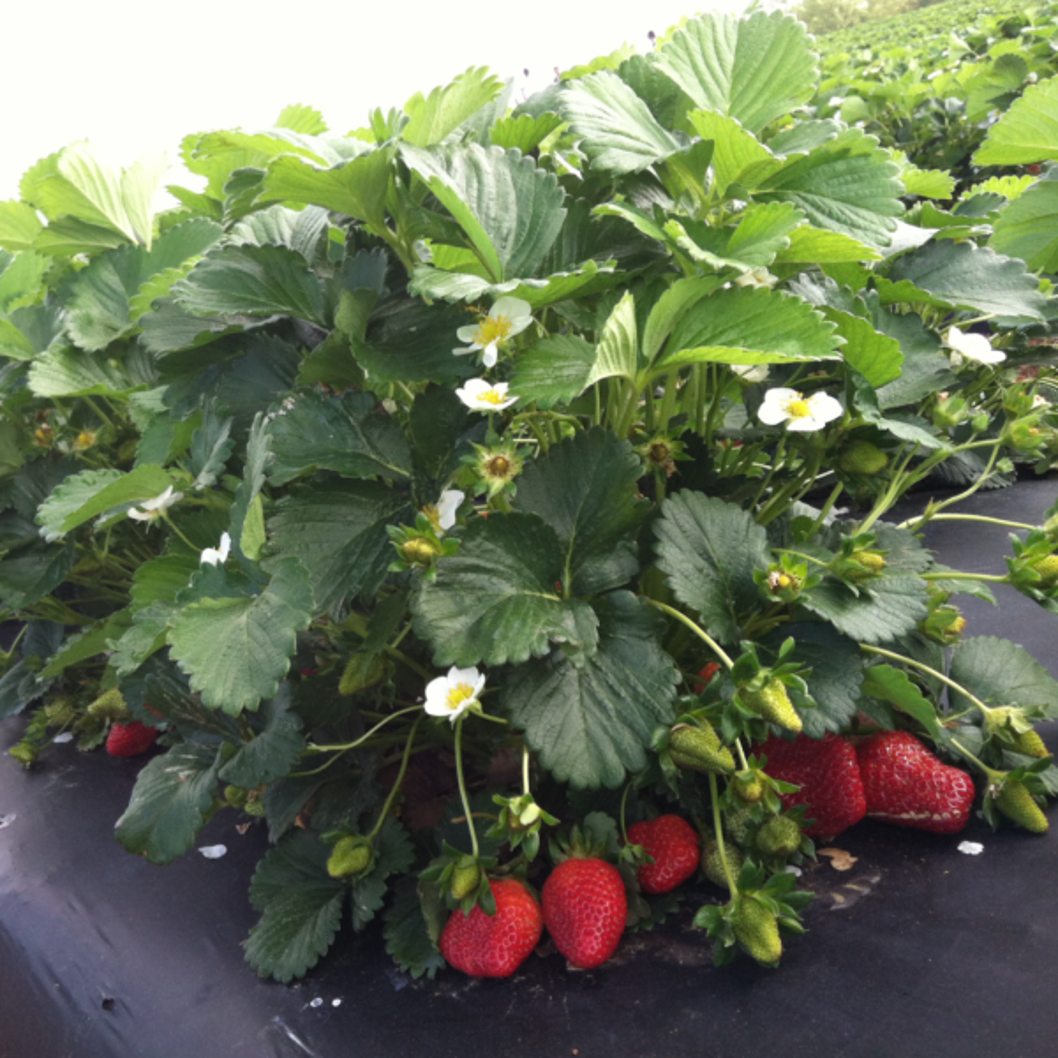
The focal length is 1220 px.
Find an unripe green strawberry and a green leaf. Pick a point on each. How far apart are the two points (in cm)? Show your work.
Unripe green strawberry: pixel (759, 931), depth ≈ 40.5 cm
Green leaf: pixel (596, 699), depth ≈ 41.5 cm
Gap in the image plane ≈ 9.3 cm
Depth gap = 41.5 - 40.5 = 1.0 cm
Distance = sqrt(gap in the image plane^2 + depth gap^2) = sqrt(9.3^2 + 1.0^2) = 9.4 cm
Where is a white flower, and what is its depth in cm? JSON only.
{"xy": [799, 409], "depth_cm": 43.1}
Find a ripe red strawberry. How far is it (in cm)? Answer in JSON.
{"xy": [912, 785], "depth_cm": 46.3}
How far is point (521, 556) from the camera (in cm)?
42.4
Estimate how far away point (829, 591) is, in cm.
42.8
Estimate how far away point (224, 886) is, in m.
0.547
